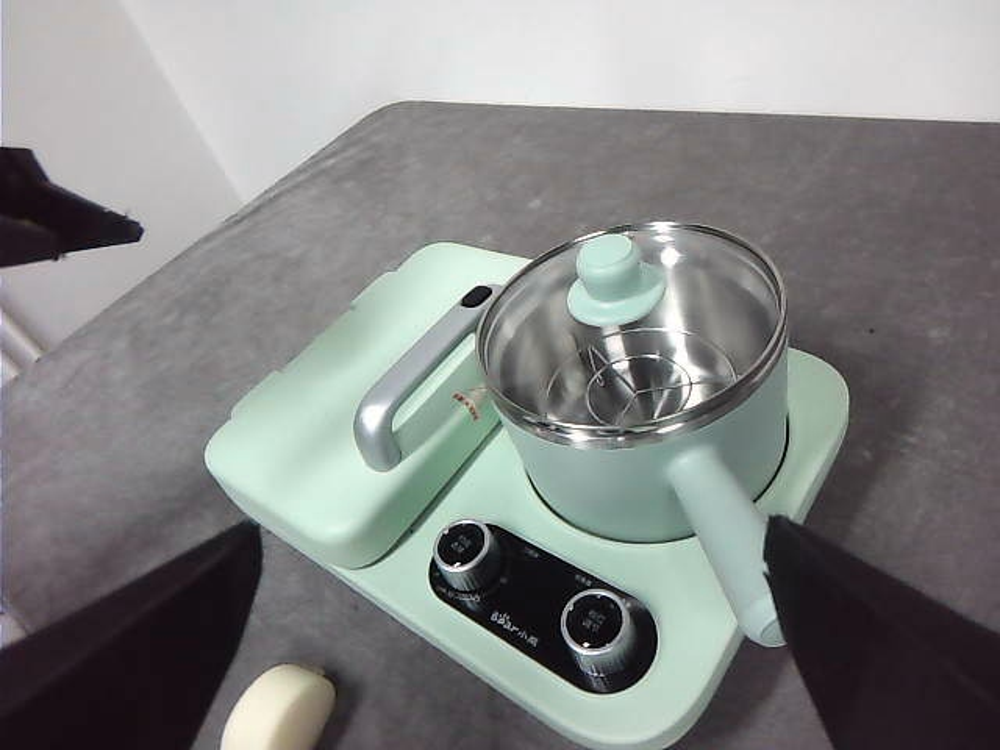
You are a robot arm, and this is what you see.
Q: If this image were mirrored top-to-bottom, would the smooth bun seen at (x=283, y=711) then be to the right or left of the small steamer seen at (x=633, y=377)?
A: Left
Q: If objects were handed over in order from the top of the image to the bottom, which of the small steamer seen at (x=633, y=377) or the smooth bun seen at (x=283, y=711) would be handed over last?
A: The smooth bun
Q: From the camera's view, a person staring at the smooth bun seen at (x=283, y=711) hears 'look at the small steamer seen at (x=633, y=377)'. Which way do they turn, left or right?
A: Right
